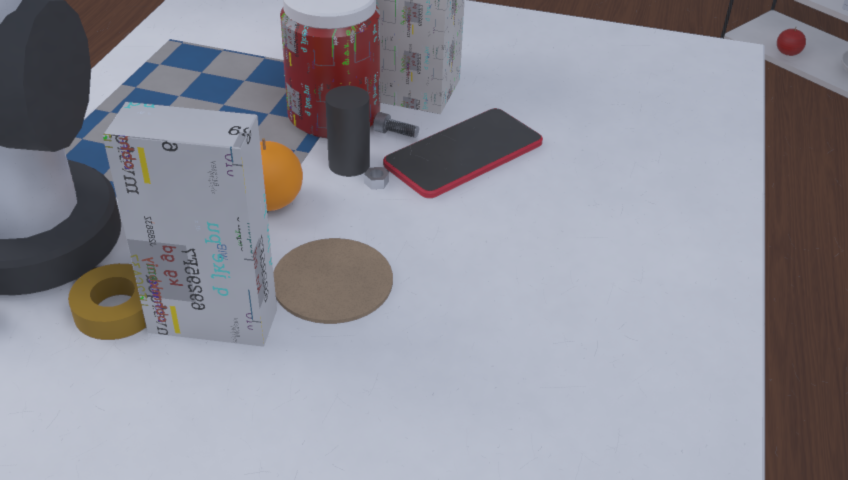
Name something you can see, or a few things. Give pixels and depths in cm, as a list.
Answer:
- nut (376,178): 83.0 cm
- bolt (393,125): 89.0 cm

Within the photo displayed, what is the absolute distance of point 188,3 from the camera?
3.584 ft

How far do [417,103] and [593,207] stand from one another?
0.213m

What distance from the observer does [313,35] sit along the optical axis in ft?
2.684

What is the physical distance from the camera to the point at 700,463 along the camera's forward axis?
2.038 ft

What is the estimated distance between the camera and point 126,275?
71.5cm

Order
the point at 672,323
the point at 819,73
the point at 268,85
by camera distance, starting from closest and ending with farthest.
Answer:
1. the point at 672,323
2. the point at 268,85
3. the point at 819,73

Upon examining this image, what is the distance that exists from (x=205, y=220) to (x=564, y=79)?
19.42 inches

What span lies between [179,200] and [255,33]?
1.574 ft

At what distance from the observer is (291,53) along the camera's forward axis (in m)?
0.844

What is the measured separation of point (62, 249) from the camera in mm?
713

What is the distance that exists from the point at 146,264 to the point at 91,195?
145 millimetres

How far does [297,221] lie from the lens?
79.9cm

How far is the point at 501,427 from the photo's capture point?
63.9cm

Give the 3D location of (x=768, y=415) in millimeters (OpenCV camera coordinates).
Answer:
(534, 272, 1473)

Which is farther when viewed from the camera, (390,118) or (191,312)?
(390,118)

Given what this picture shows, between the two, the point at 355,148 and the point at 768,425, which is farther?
the point at 768,425

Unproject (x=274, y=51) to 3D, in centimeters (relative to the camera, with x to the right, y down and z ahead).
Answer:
(-16.0, -20.1, 101.4)
